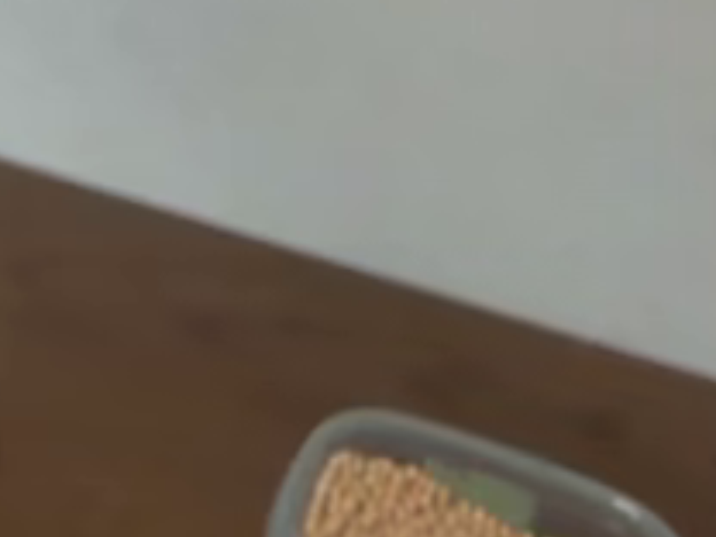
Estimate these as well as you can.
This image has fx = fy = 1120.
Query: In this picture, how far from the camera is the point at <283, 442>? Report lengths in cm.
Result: 57.2 centimeters
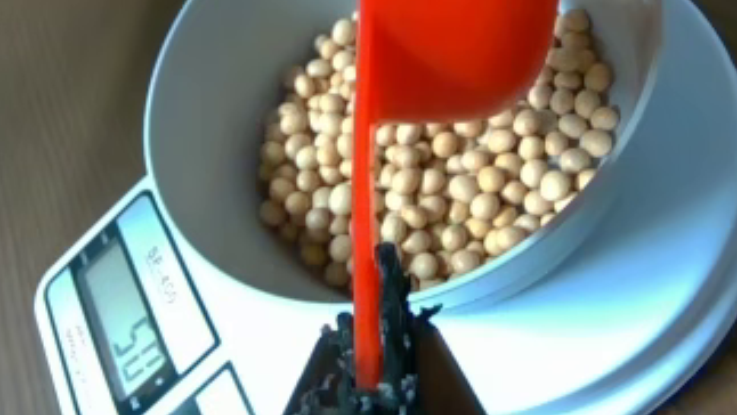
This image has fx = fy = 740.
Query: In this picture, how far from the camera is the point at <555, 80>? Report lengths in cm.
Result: 18.0 centimeters
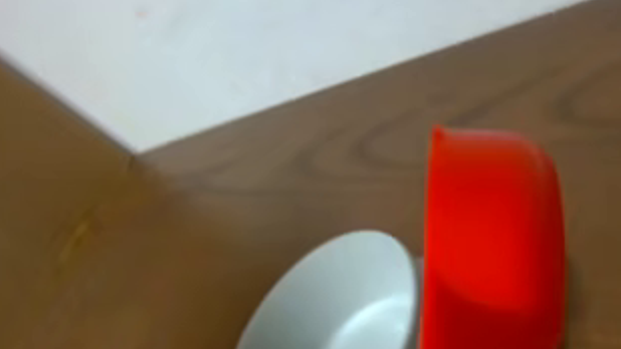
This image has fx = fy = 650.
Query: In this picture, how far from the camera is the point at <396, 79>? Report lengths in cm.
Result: 59.5 centimeters
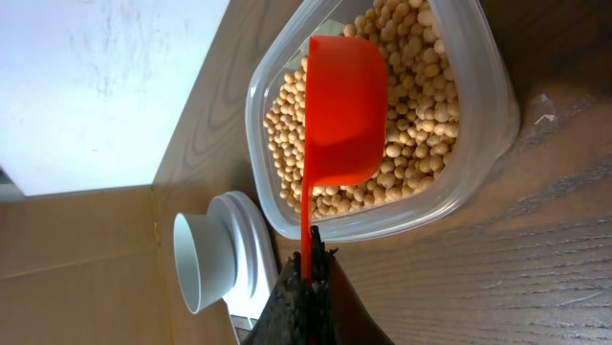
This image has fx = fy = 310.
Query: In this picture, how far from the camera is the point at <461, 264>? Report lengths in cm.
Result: 17.7 centimeters
